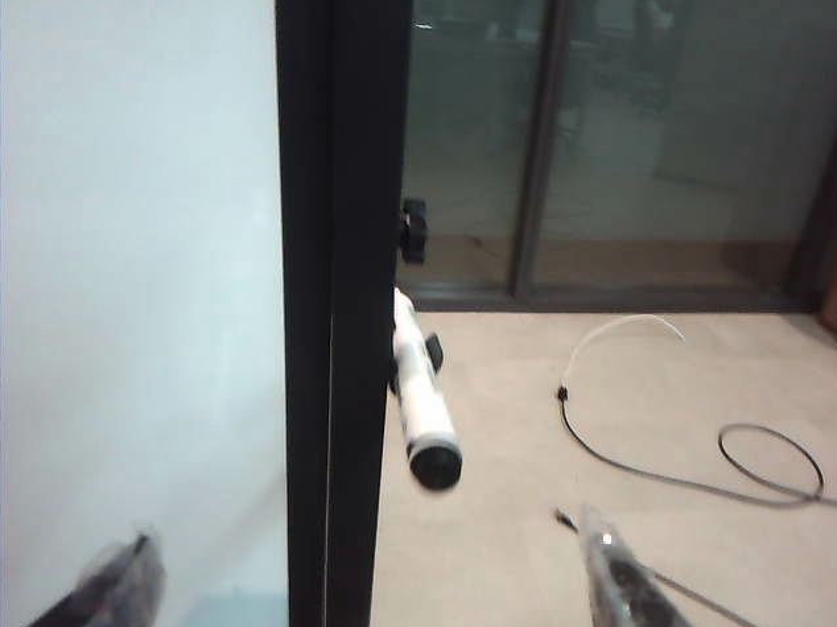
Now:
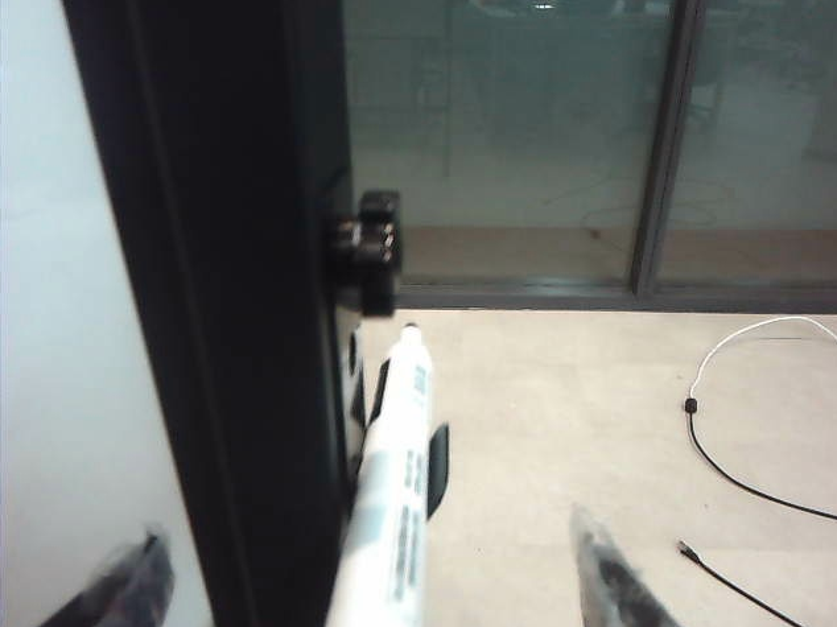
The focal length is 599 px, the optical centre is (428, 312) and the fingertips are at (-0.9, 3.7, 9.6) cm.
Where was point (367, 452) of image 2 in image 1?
[397, 343]
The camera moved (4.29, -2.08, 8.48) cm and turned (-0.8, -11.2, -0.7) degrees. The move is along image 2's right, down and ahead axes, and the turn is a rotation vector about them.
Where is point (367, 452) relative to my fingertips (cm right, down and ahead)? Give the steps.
Match in image 1: (397, 343)
Lens distortion: small
Corrected for the turn = (397, 343) rotated by (0.8, 11.2, 0.7) degrees = (514, 335)
Parallax in x = 514 - 367 = 147 px
Pixels from centre = 514 - 428 = 86 px
Depth = (focal length · move right - pixels from centre · move ahead) / parallax = (599 · 4.29 - 86 · 8.48) / 147 = (2569.71 - 729.28) / 147 = 1840.43 / 147 = 12.5 cm
Right of the camera = (x - centre x) · depth / focal length = (367 - 428) · 12.5 / 599 = -1.3 cm
Down from the camera = (y - centre y) · depth / focal length = (452 - 312) · 12.5 / 599 = 2.9 cm
From the fingertips = (right, down, depth) - fingertips = (-1.3, 2.9, 12.5) - (-0.9, 3.7, 9.6) = (-0.4, -0.8, 2.9) cm
If I closed now, would that point be between the fingertips? no
